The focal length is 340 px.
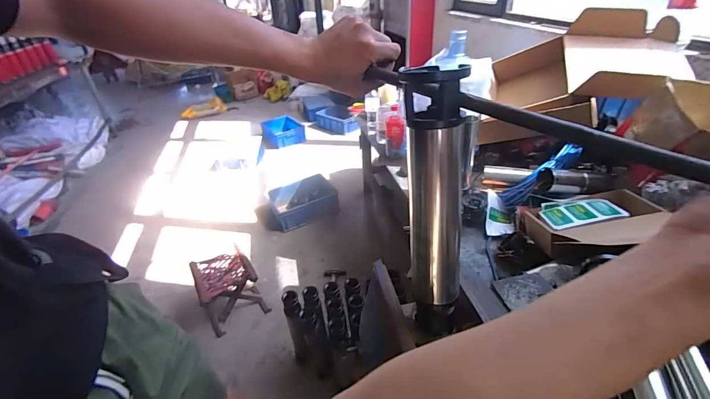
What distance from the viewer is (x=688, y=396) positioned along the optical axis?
0.47 meters

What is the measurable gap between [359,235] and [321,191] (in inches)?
17.50

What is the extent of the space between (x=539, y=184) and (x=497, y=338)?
962 millimetres

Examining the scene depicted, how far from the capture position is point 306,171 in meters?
2.91

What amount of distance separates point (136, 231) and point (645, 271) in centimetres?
266.8

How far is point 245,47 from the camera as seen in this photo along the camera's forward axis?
1.278 ft

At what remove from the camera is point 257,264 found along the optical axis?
6.382 ft

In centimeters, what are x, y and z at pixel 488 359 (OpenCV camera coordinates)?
(7.7, 9.2, 19.7)

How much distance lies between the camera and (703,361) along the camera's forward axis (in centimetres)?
49.8

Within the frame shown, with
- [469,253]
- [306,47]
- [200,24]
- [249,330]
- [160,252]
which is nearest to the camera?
[200,24]

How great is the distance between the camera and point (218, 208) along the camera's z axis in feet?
8.12

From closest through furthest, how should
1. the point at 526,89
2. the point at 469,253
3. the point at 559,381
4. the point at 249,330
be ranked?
the point at 559,381 → the point at 469,253 → the point at 526,89 → the point at 249,330

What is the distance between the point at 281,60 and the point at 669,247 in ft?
1.31

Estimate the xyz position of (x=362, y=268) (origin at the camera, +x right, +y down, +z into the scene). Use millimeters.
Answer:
(41, 367, 1823)

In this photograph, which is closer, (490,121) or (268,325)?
(490,121)

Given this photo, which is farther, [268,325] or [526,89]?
[268,325]

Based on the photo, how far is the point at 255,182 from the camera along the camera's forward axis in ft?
8.99

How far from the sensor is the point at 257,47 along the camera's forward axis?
0.40 m

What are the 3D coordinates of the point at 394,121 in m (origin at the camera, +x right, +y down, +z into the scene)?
(0.160, -0.318, 1.410)

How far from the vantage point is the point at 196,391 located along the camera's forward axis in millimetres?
706

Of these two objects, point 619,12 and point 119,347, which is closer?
point 119,347

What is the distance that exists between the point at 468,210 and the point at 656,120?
537 millimetres

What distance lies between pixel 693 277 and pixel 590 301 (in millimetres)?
51
